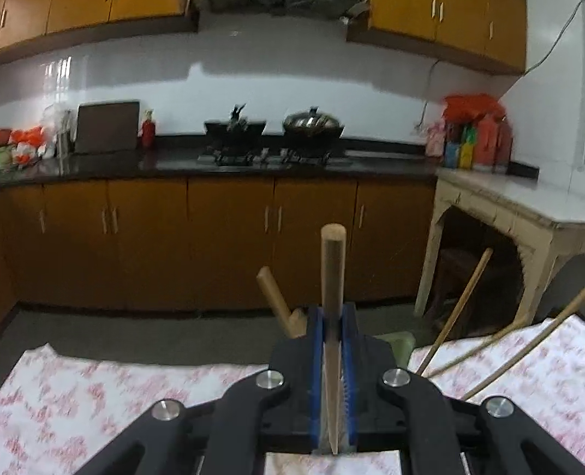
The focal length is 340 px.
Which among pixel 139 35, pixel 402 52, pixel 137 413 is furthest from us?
pixel 402 52

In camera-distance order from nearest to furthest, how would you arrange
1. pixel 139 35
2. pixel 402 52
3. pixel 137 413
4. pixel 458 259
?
1. pixel 137 413
2. pixel 458 259
3. pixel 139 35
4. pixel 402 52

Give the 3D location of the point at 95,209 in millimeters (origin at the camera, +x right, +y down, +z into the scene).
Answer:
(-922, -125, 1361)

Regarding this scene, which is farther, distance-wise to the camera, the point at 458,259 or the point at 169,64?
the point at 169,64

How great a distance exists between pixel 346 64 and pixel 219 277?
1.434 metres

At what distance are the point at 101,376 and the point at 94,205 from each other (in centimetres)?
114.7

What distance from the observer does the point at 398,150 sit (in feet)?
6.735

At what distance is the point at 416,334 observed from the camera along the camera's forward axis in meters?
1.580

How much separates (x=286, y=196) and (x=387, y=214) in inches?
20.06

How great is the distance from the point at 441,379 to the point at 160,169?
1.318m

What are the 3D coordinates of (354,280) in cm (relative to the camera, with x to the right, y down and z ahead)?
(32.0, 22.5, 171.9)

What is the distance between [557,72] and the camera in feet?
4.379

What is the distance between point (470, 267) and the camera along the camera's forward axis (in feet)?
4.308

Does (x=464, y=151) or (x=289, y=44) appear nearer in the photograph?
(x=289, y=44)

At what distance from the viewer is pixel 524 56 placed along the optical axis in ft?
5.101

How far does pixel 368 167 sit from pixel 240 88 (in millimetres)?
881

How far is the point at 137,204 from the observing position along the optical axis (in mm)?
1391

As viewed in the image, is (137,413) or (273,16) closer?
(137,413)

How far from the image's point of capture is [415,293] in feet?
6.009

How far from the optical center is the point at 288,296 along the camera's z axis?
1696mm

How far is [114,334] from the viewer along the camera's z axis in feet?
4.784

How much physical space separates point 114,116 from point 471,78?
2379 mm

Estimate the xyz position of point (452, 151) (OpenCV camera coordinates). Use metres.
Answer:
(1.017, -0.554, 1.927)
